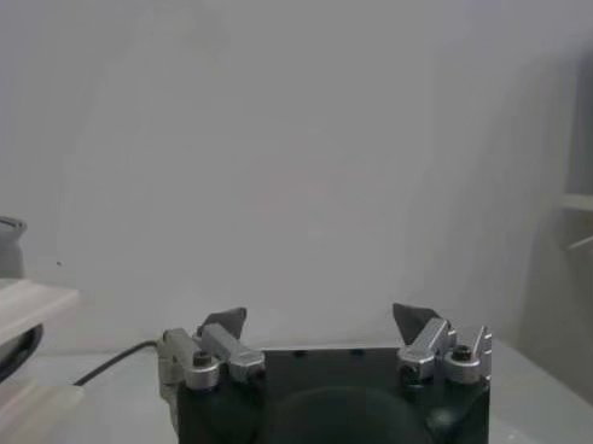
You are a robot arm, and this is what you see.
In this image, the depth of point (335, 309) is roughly 606 mm.
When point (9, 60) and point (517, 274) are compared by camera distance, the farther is point (517, 274).
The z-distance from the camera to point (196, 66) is 532 mm.
